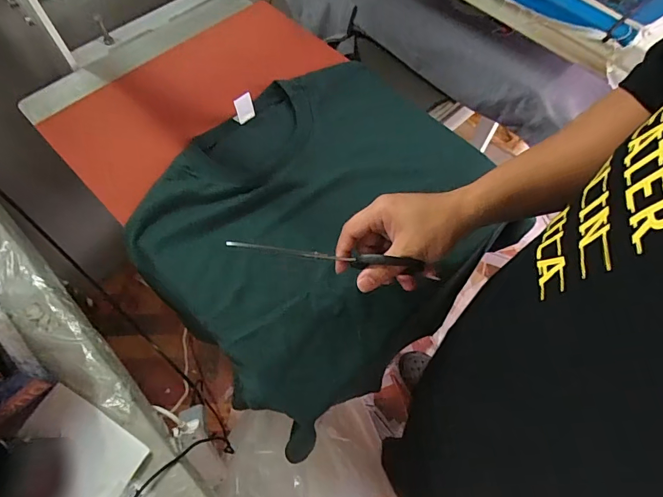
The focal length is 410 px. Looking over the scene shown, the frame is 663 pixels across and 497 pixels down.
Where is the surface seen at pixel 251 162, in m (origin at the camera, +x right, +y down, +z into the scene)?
(-0.099, -0.106, 0.508)

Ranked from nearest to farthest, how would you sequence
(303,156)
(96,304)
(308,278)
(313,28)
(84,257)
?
(308,278), (303,156), (313,28), (84,257), (96,304)

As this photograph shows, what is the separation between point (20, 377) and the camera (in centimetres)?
46.2

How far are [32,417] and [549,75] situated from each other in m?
0.845

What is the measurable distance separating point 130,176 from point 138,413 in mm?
300

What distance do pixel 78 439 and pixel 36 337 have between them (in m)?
0.152

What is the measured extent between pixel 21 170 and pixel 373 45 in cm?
81.8

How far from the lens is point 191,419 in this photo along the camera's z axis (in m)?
0.606

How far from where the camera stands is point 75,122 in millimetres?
533

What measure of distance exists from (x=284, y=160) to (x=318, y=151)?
4.7 cm

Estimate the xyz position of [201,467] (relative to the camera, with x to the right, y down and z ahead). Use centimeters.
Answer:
(-19.8, 33.4, 62.7)

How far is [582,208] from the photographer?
276mm

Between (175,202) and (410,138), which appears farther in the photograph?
(410,138)

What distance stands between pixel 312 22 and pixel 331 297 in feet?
1.874

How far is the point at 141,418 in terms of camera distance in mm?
509

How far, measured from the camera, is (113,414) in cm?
50.3

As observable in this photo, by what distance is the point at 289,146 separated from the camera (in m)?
0.528

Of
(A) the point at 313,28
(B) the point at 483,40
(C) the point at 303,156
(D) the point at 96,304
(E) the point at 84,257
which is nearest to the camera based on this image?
(C) the point at 303,156

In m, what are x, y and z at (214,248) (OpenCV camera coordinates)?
(-0.133, 0.000, 0.465)

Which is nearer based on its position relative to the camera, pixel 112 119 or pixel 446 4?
pixel 112 119

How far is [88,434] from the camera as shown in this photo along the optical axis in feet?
1.619

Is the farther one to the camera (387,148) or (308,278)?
(387,148)

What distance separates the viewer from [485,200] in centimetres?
37.5
